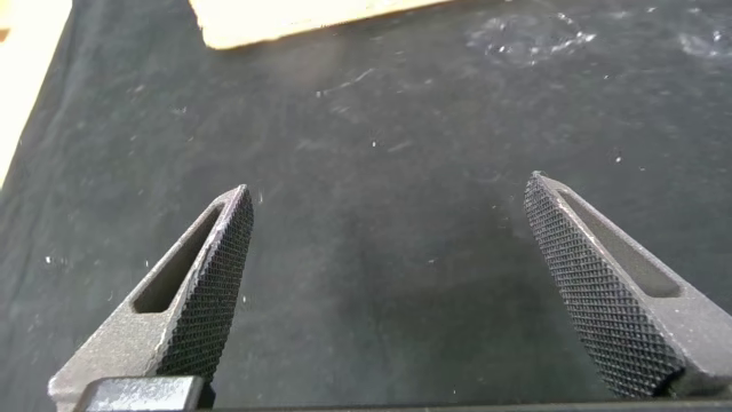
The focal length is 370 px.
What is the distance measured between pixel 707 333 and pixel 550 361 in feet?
0.500

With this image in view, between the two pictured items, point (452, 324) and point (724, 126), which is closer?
point (452, 324)

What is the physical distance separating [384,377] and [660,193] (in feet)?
0.717

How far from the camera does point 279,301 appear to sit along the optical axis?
23.4 centimetres

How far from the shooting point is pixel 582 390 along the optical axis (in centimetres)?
19.1

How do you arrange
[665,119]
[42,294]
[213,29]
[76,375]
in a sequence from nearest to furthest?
[76,375] → [42,294] → [665,119] → [213,29]

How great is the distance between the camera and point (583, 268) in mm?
91

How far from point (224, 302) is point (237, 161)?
0.719ft

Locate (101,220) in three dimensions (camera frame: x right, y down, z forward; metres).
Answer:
(-0.199, 0.012, 0.283)

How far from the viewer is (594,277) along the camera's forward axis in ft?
0.286

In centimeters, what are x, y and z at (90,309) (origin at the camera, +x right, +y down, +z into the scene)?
(-18.0, 7.1, 24.6)

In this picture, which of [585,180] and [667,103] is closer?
[585,180]

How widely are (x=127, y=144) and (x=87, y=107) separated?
0.079 m

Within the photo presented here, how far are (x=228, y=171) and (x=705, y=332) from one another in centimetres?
28.8

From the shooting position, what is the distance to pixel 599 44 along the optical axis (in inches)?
12.82

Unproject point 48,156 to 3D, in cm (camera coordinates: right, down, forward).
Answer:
(-27.6, -4.3, 32.5)

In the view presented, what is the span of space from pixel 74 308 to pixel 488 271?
275 millimetres

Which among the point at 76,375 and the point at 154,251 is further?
the point at 154,251

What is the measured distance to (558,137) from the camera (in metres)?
0.278

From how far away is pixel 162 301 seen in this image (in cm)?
8.1

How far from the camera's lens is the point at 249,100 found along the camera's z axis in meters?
0.334

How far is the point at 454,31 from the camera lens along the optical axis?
35.5cm

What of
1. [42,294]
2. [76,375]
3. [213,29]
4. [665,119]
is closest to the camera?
[76,375]
